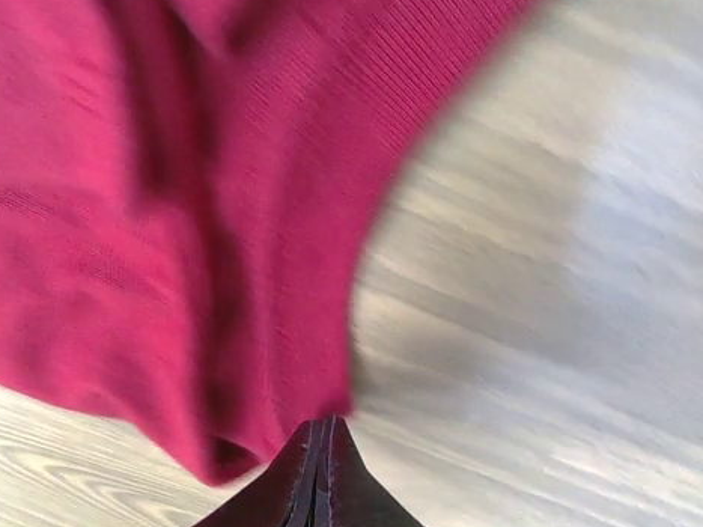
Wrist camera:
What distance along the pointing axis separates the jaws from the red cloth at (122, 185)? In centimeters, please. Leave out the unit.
2
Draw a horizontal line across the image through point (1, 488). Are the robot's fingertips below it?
no
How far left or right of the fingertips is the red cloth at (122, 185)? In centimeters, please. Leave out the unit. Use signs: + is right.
-4
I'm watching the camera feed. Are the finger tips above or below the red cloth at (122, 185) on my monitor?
below
